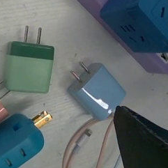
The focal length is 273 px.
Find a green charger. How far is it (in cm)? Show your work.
Location: (30, 67)
Edges: (6, 56), (52, 63)
Apparent size = sqrt((52 - 6)^2 + (63 - 56)^2) = 47 px
Actual size: about 4.2 cm
Distance = focal length * actual size / apparent size = 273 * 4.2 / 47 = 24.4 cm
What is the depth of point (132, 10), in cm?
21.5
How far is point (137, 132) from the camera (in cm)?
11.1
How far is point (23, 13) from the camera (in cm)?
26.6
